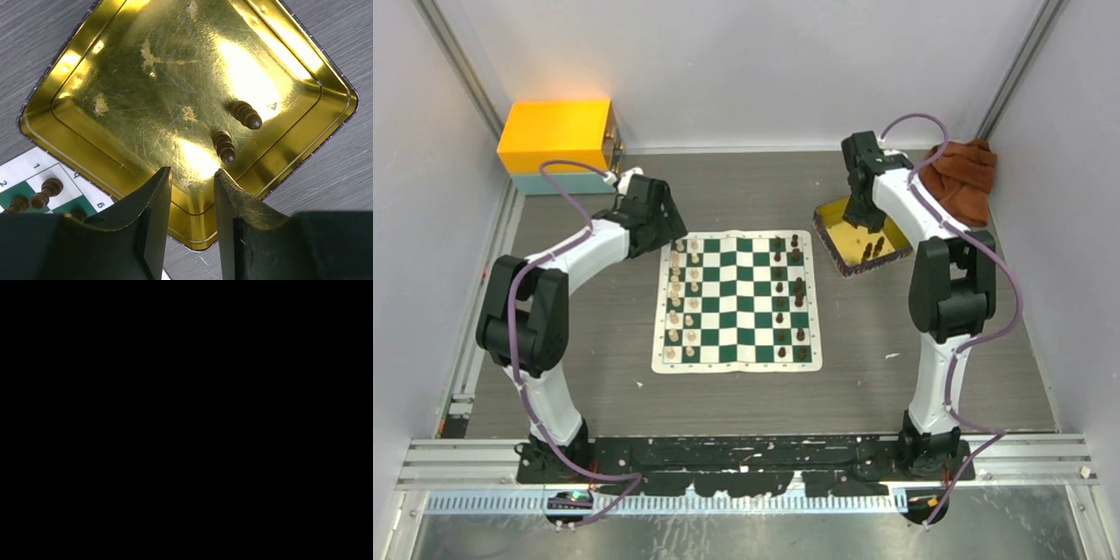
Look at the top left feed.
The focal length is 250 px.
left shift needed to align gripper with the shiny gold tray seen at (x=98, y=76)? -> yes
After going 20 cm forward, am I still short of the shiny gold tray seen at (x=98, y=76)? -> no
